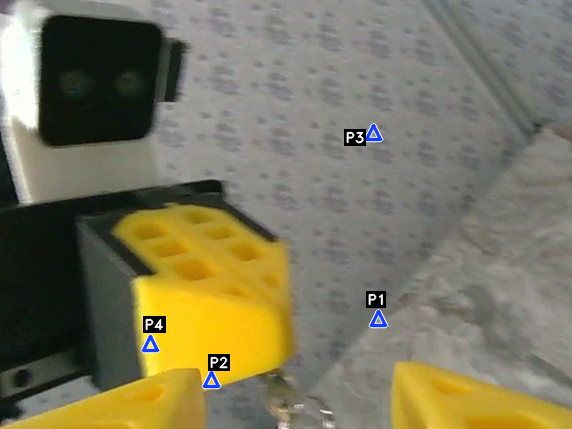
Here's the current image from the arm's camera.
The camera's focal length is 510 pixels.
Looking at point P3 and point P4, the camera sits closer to point P4.
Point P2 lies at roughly 11.2 centimeters from the camera.
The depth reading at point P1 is 78.2 centimeters.
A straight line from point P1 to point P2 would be 70.0 centimeters long.
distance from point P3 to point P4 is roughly 73.8 centimeters
